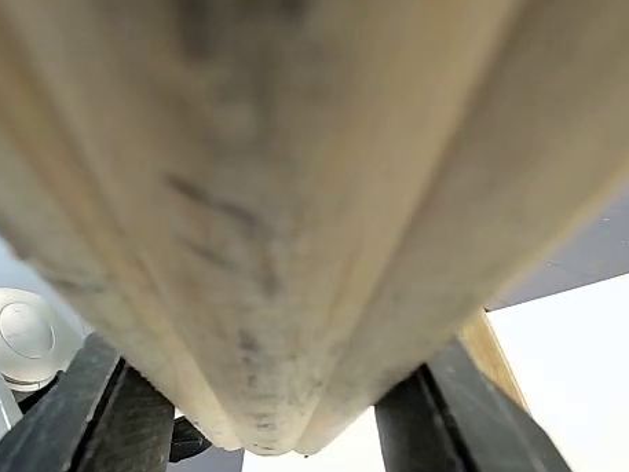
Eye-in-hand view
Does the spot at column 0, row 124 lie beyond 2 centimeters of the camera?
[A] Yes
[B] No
[A]

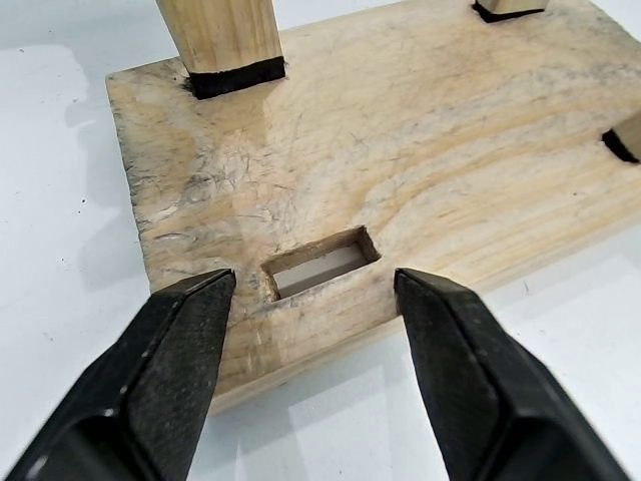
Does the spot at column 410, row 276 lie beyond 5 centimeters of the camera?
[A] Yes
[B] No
[A]

